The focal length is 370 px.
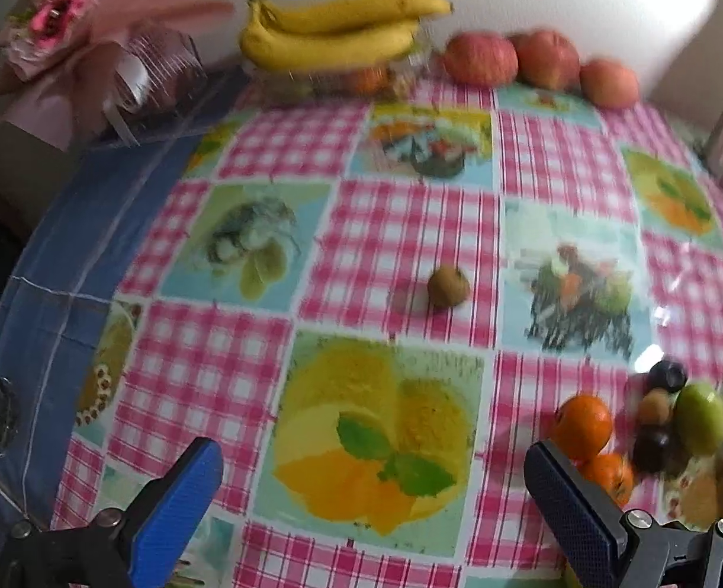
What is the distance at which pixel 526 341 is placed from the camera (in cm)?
20.2

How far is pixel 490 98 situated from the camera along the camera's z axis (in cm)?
32.6

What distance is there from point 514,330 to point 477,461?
0.081m

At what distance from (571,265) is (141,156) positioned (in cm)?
46.0

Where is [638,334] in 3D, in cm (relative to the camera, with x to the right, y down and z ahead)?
(18.5, 2.1, 19.2)

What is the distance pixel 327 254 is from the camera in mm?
248

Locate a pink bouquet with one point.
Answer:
(86, 17)

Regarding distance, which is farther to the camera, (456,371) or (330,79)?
(330,79)

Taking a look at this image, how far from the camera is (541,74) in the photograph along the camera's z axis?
1.023ft

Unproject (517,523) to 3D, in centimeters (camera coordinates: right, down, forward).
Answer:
(8.3, 12.0, 15.2)

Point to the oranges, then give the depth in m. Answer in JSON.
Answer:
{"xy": [584, 427], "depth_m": 0.143}

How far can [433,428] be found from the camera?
0.606 ft

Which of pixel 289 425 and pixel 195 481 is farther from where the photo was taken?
pixel 289 425

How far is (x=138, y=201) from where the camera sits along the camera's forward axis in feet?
1.042

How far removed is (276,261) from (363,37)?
23.8cm

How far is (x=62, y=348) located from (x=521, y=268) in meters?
0.384

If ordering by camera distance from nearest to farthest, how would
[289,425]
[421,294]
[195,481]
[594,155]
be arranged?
1. [195,481]
2. [289,425]
3. [421,294]
4. [594,155]

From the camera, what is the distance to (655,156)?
270mm

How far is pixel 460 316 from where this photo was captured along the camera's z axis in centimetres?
21.5
